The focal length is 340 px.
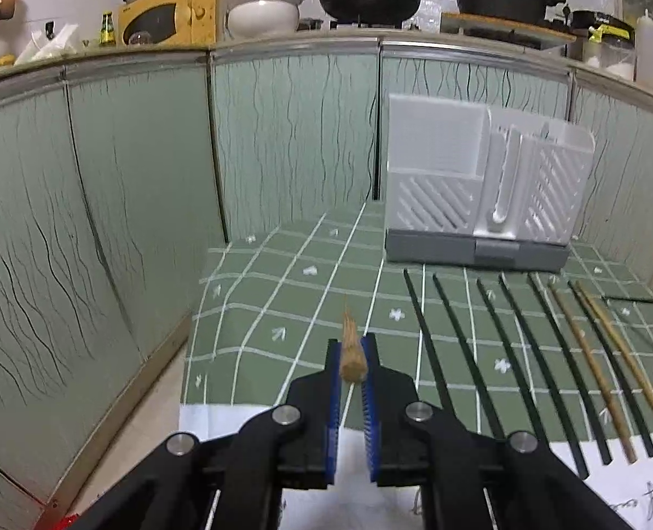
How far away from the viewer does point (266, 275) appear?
36.3 centimetres

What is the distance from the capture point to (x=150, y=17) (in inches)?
32.45

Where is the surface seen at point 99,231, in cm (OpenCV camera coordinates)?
(-44.3, -6.6, 54.6)

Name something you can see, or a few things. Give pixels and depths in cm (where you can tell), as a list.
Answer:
- wooden chopstick (350, 354)
- white utensil holder (484, 190): 33.0 cm
- green checked tablecloth (293, 299): 32.9 cm

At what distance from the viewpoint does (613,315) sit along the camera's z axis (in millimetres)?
281

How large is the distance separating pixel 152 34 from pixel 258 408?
123.8 cm

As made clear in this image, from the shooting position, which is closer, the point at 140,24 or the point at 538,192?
the point at 538,192

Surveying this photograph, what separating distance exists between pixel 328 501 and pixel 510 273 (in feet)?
1.05

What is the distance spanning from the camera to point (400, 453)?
0.06 metres

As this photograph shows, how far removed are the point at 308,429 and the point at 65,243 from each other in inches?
24.08

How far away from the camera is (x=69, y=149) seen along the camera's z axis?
0.43m

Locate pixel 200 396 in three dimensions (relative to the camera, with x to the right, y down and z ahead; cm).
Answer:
(-11.9, 12.2, 28.3)

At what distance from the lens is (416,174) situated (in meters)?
0.33

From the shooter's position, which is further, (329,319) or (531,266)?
(531,266)

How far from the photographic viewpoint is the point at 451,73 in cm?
61.6

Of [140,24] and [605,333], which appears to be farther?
[140,24]

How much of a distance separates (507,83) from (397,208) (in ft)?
1.71

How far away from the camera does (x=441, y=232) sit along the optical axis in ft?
1.18
